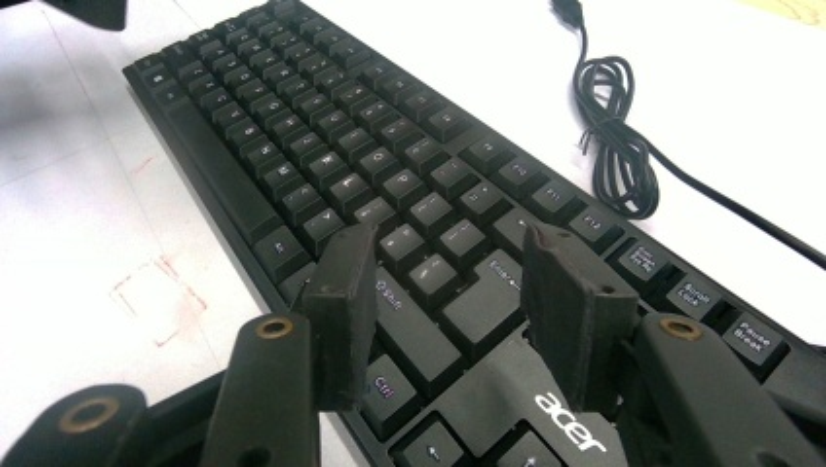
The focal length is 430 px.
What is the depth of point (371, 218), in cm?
17.3
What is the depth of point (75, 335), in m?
0.17
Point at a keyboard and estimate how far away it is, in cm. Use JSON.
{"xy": [320, 144], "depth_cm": 20.3}
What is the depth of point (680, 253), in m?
0.18
